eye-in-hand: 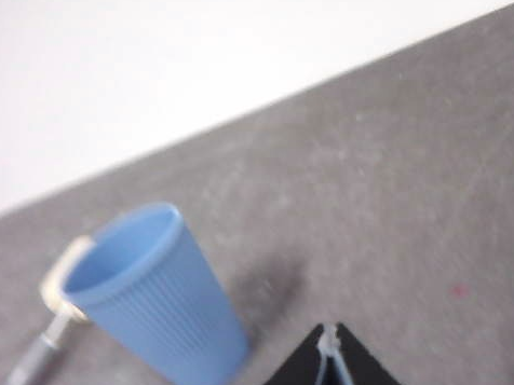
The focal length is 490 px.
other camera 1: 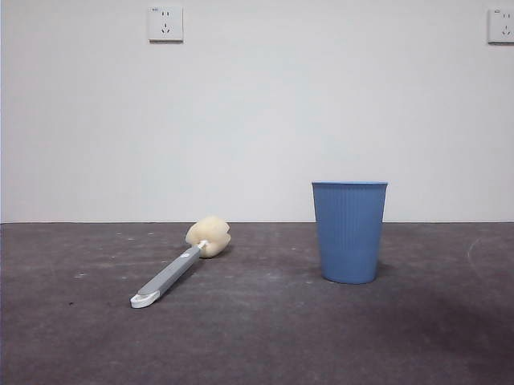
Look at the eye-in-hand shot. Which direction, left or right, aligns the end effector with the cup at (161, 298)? The cup at (161, 298)? left.
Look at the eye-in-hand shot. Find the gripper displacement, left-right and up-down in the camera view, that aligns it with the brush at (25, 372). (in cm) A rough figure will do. The move is 26 cm left and 18 cm down.
